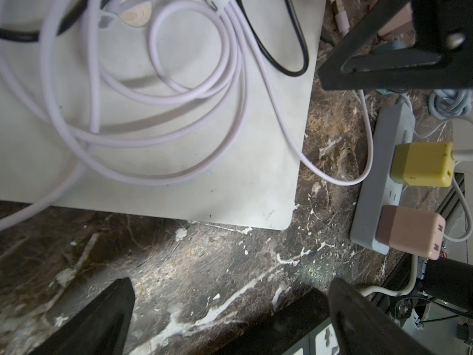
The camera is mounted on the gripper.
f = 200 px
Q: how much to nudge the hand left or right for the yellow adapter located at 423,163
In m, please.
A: right by 0.204 m
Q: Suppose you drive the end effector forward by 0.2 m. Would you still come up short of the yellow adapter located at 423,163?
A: no
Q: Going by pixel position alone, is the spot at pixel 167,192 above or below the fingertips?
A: above
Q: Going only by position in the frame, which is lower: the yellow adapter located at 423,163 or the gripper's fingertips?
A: the gripper's fingertips
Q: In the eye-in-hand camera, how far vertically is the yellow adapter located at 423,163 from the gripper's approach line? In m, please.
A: up by 0.004 m
